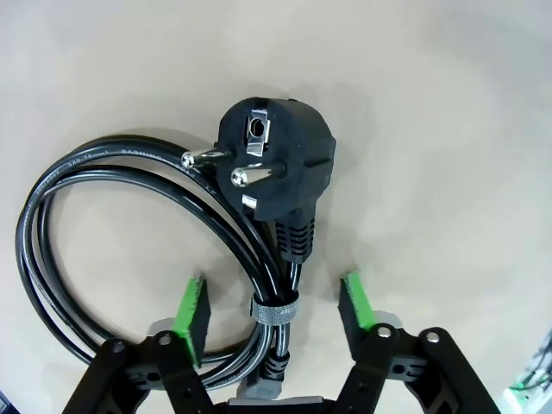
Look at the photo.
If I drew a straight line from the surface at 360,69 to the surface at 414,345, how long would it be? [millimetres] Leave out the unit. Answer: 105
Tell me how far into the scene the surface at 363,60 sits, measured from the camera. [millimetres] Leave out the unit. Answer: 107
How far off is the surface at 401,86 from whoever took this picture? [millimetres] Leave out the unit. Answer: 111
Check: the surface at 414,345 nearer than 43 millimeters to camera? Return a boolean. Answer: False
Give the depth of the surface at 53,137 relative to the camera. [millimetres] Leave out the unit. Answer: 116
